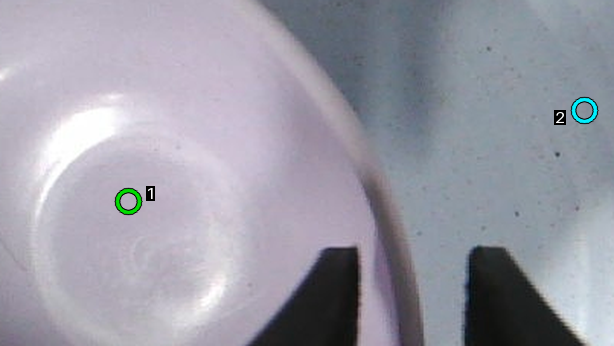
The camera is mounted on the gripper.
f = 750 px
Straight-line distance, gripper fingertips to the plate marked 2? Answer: Approx. 52 millimetres.
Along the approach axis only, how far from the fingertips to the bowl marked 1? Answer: Approx. 45 millimetres.
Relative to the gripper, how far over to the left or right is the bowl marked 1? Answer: Left 62 millimetres.
